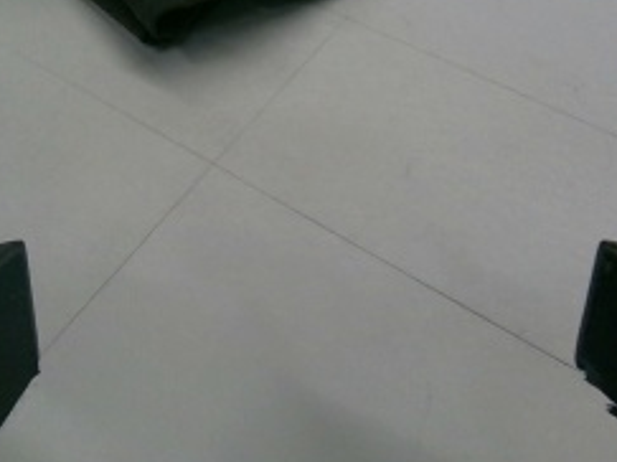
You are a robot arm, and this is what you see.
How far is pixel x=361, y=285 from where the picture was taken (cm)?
17.1 centimeters.
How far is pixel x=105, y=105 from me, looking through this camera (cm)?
19.6 centimeters.
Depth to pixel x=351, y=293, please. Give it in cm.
16.9 centimeters.
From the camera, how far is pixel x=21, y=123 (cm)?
18.9 centimeters.
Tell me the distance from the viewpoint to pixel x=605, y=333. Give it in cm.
9.3 centimeters.
